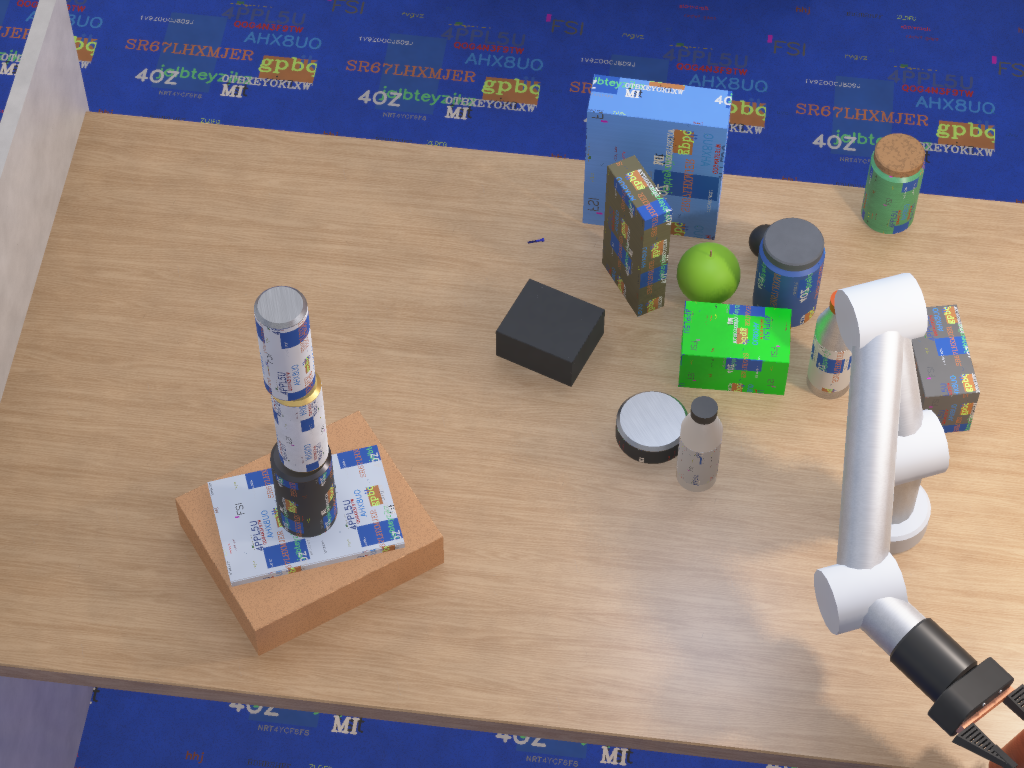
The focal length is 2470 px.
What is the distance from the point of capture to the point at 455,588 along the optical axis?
2.781 metres

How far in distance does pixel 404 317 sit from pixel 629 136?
35.0cm

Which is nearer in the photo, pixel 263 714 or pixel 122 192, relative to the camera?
pixel 122 192

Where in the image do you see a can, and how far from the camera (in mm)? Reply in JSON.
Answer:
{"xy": [285, 342], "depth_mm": 2443}

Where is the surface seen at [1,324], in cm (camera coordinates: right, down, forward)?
(-59.8, -7.0, 289.2)

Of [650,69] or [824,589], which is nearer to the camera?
[824,589]

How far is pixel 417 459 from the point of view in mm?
2878

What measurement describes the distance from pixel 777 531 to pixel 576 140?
1464mm

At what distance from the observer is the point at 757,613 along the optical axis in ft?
9.066

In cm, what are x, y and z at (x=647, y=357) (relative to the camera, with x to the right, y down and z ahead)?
(16.3, -3.2, 296.1)

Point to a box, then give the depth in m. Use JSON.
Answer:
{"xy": [946, 370], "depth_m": 2.853}

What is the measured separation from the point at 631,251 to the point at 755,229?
19.1 cm

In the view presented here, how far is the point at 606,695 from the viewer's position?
2.705 m

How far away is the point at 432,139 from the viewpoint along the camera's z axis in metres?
4.155

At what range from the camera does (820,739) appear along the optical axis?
8.777 ft

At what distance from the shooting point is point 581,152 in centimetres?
413.9

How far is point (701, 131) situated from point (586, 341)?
281mm

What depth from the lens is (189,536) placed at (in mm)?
2803

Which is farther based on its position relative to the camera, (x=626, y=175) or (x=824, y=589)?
(x=626, y=175)
